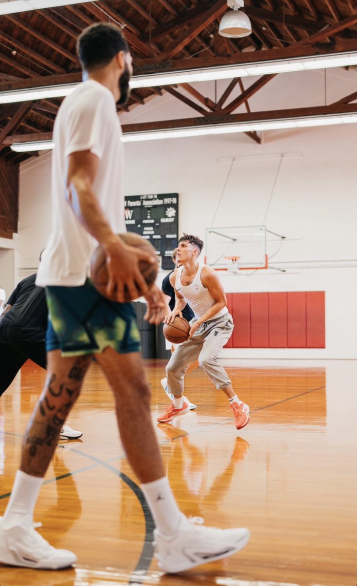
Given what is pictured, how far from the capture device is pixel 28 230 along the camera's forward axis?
65.1 feet

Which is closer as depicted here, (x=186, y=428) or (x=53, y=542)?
(x=53, y=542)

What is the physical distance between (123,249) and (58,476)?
85.8 inches

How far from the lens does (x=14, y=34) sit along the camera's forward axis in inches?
544

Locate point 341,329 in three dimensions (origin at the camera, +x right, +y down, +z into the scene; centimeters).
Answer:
(432, 96, 1697)

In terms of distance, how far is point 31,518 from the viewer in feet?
7.16

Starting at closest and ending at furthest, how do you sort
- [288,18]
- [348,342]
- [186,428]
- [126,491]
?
1. [126,491]
2. [186,428]
3. [288,18]
4. [348,342]

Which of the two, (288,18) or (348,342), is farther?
(348,342)

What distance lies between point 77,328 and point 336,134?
16379 mm

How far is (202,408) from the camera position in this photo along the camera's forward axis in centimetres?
700

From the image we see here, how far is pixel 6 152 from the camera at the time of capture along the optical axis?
18531 mm

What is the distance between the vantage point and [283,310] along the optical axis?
17.4 metres

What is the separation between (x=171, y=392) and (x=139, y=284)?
12.9 ft

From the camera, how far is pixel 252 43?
1700 centimetres

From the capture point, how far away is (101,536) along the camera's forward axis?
2.53 meters

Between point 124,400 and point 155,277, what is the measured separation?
402mm

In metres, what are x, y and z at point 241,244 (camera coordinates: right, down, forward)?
(1.62, -1.24, 16.58)

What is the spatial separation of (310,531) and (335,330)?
14.9 metres

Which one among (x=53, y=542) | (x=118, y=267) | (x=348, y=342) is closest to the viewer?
(x=118, y=267)

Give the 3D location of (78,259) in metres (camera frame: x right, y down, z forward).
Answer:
(-0.33, -0.11, 2.10)

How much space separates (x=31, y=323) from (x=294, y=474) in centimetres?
199

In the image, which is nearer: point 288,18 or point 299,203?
point 288,18

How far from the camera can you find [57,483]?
350 centimetres
